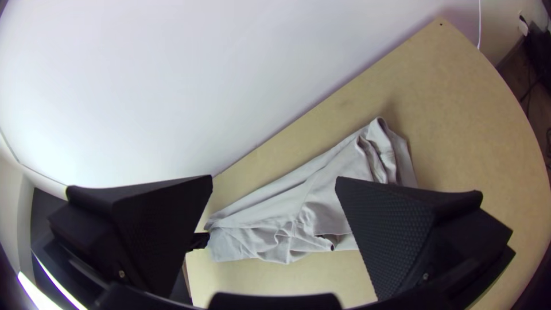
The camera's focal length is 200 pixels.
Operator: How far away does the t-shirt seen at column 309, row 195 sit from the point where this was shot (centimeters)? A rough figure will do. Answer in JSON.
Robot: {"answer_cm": 38}
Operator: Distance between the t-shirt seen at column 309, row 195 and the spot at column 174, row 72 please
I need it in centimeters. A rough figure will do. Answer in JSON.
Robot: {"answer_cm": 36}
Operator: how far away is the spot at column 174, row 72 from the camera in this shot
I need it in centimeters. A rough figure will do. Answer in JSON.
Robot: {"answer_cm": 34}
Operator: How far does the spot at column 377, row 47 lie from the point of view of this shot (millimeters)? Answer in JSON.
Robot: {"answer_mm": 375}
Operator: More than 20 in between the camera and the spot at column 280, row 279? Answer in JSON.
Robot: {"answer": false}
